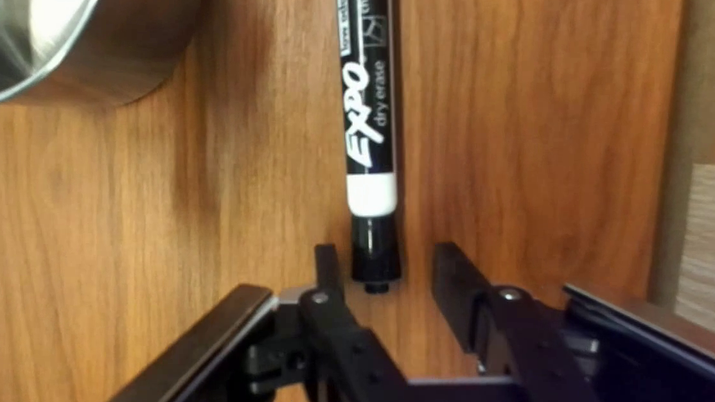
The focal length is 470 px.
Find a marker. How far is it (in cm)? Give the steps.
Pixel: (369, 117)
Edge pixels: (344, 141), (395, 140)
Size in pixels = sqrt((395 - 344)^2 + (141 - 140)^2) = 51 px
Physical size ≈ 1.7 cm
Depth = focal length * physical size / size in pixels = 470 * 1.7 / 51 = 15.7 cm
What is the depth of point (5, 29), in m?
0.18
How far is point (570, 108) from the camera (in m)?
0.16
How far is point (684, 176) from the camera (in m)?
0.15
